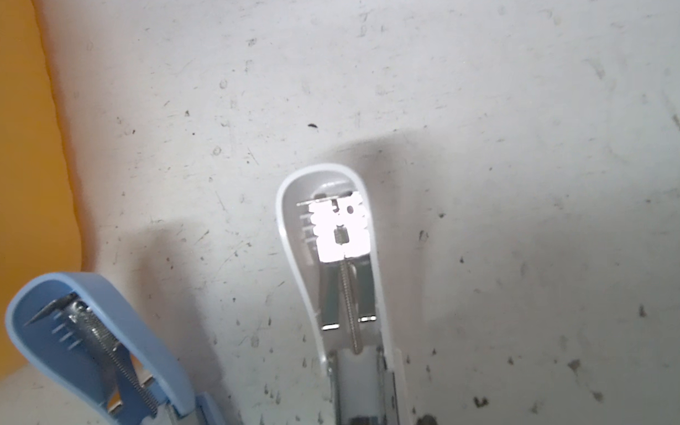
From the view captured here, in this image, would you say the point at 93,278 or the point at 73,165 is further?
the point at 73,165

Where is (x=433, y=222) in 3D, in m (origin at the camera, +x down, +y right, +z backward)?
(0.003, 0.034, -0.129)

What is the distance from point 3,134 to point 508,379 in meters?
0.200

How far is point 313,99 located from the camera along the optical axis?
0.514 ft

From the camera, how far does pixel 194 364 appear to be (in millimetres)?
148

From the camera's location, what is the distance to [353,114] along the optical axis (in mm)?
149

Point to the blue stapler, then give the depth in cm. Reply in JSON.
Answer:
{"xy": [94, 320], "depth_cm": 13.8}

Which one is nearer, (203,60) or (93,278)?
(93,278)

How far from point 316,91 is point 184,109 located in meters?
0.062

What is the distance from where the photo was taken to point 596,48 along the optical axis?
0.122 m

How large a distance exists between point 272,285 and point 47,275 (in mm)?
66

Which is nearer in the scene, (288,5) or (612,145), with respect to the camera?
(612,145)

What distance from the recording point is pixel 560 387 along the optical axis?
10.4 centimetres

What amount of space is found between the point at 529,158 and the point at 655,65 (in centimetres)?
5.2

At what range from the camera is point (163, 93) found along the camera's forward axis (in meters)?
0.184

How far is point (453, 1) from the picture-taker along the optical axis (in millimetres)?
145

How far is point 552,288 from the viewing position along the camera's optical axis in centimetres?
11.1

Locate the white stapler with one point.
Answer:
(340, 250)

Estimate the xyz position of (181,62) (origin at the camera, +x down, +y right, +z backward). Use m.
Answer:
(-0.064, -0.070, -0.185)
